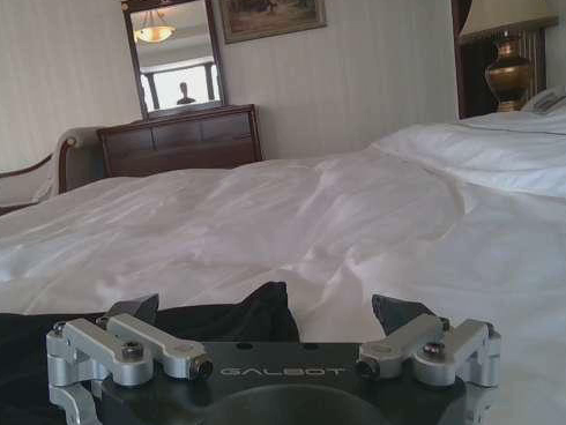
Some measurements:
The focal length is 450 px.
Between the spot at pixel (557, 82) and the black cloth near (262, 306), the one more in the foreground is the black cloth near (262, 306).
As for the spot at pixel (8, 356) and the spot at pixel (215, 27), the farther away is the spot at pixel (215, 27).
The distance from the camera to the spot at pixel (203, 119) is 316 centimetres.
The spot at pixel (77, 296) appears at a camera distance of 52 centimetres.
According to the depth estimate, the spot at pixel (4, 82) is 354 centimetres from the camera.
